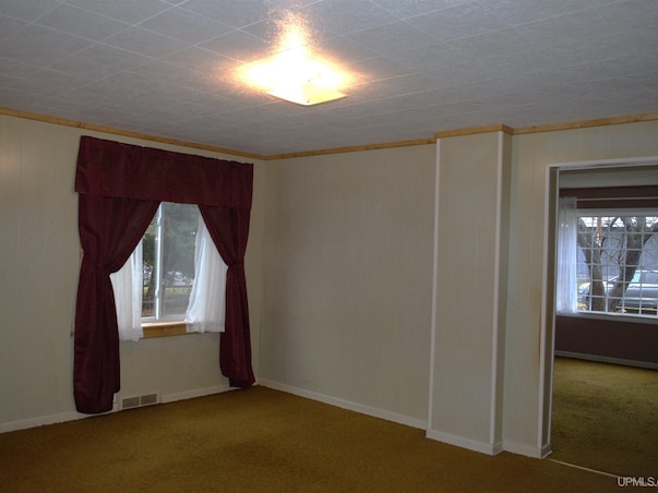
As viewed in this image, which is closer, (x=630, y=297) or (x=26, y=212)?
(x=26, y=212)

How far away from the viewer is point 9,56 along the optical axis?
312cm

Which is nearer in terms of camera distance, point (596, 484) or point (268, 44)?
point (268, 44)

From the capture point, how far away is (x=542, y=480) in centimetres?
377

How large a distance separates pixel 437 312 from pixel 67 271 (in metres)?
3.08

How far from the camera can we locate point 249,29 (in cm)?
263

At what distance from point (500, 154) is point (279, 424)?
113 inches

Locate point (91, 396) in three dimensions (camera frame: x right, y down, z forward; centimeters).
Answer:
(-199, 126, 474)

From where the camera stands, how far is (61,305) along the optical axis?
4.67 meters

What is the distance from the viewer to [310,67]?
10.4 ft

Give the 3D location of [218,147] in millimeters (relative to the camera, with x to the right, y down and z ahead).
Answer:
(-1113, -998, 5701)

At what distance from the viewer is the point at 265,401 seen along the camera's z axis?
5515 millimetres

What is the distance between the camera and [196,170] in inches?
216

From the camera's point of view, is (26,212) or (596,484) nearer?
(596,484)

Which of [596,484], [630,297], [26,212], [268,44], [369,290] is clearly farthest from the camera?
[630,297]

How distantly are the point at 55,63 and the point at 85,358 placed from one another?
8.20 ft

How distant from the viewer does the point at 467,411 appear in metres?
4.39

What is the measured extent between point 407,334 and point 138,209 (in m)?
2.65

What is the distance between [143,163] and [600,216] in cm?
672

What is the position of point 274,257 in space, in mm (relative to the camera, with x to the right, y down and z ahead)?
(-593, 125, 6136)

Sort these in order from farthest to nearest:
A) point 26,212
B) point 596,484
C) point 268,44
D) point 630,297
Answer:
point 630,297 > point 26,212 > point 596,484 > point 268,44

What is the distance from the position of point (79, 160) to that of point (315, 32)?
9.58 feet

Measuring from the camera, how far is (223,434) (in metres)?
4.54
